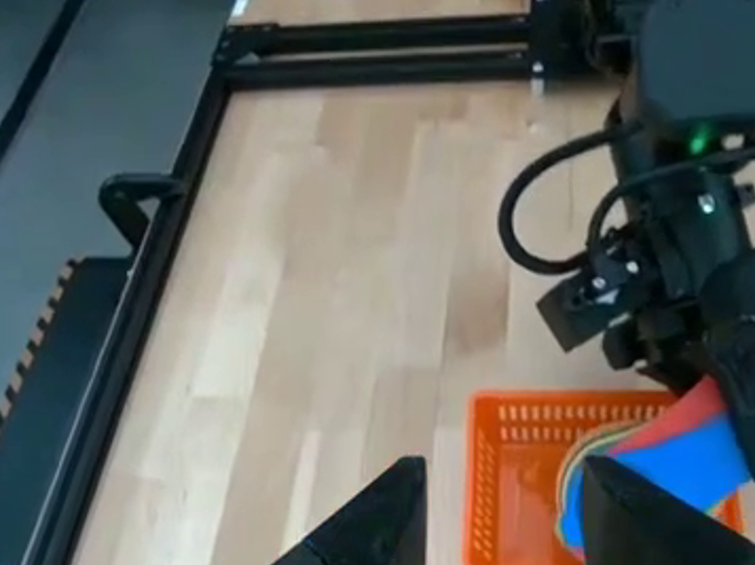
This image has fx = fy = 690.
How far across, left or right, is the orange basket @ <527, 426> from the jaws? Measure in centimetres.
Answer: It comes to 4.6 centimetres to the right.
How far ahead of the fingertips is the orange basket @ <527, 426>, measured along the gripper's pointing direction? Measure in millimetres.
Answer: 304 millimetres ahead.
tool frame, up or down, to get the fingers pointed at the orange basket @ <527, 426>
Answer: You'd move down.
